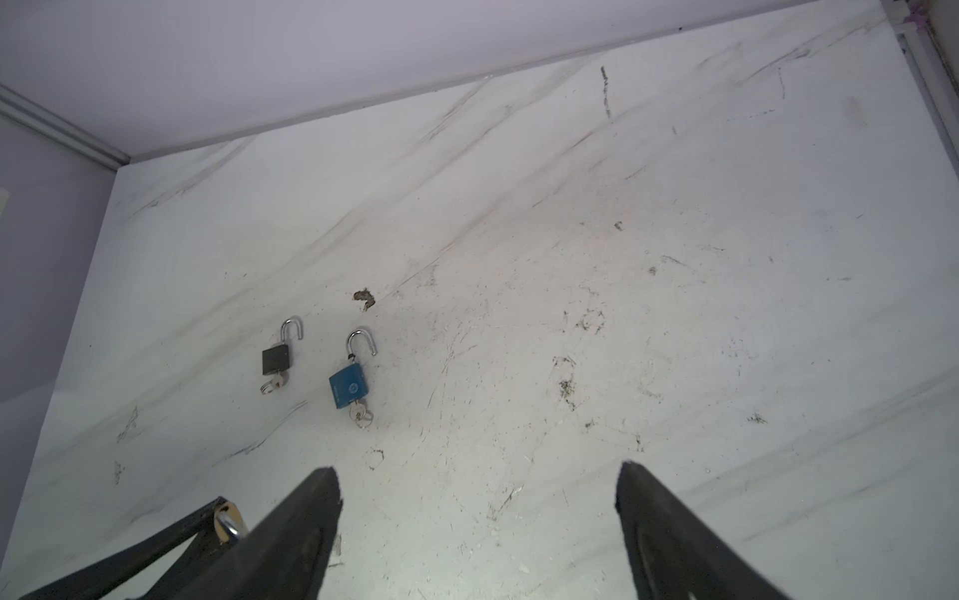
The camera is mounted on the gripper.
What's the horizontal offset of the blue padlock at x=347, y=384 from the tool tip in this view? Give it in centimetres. The TCP must translate sideways to align with the blue padlock at x=347, y=384, by 13.7 centimetres to the left.
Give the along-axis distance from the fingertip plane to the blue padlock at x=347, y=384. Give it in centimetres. In the gripper's forward direction, the gap from the tips to the blue padlock at x=347, y=384 measures 23.0 centimetres.
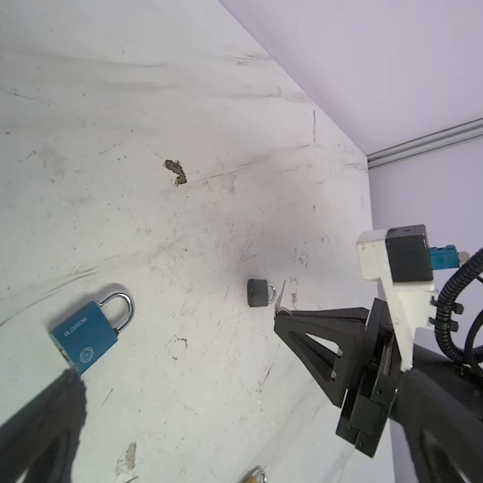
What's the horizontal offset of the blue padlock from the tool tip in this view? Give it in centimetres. The TCP must translate sideways to align with the blue padlock, by 11.8 centimetres to the left.
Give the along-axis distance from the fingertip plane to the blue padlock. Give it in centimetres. In the gripper's forward direction, the gap from the tips to the blue padlock measures 11.1 centimetres.
